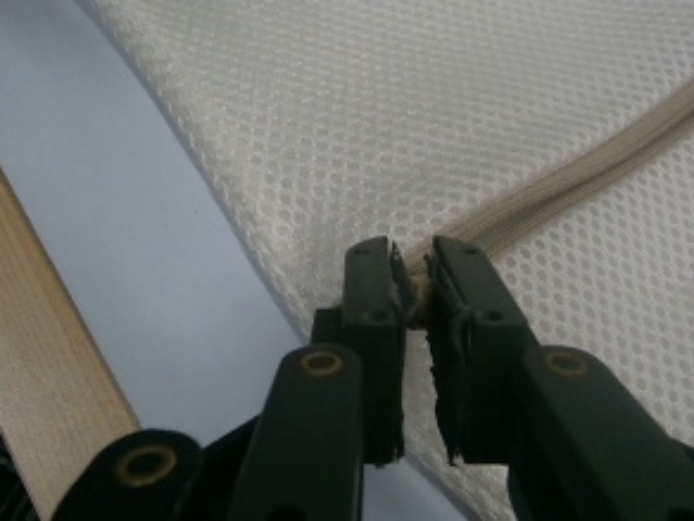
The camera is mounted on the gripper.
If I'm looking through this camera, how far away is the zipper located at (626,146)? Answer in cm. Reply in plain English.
The zipper located at (626,146) is at a depth of 12.4 cm.
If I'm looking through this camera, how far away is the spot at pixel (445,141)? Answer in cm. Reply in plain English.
The spot at pixel (445,141) is at a depth of 12.6 cm.
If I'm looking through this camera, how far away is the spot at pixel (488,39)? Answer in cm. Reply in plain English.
The spot at pixel (488,39) is at a depth of 14.7 cm.
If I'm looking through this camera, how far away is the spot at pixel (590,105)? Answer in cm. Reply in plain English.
The spot at pixel (590,105) is at a depth of 13.2 cm.
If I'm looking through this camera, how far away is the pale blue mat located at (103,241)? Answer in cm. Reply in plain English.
The pale blue mat located at (103,241) is at a depth of 13.4 cm.
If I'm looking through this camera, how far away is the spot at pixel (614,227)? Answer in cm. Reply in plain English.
The spot at pixel (614,227) is at a depth of 11.3 cm.
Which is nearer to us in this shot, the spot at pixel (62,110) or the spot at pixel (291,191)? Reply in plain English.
Of the spot at pixel (291,191) and the spot at pixel (62,110), the one nearer the lens is the spot at pixel (291,191).
